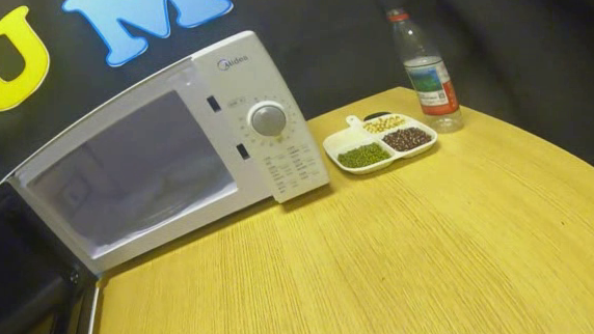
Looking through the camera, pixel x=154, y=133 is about 39.5 centimetres away.
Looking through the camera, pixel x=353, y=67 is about 82.1 centimetres away.
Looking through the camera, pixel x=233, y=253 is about 38.5 centimetres away.
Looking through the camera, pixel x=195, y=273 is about 37.2 centimetres away.
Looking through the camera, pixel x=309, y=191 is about 46.2 centimetres away.
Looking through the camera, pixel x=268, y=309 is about 28.2 centimetres away.
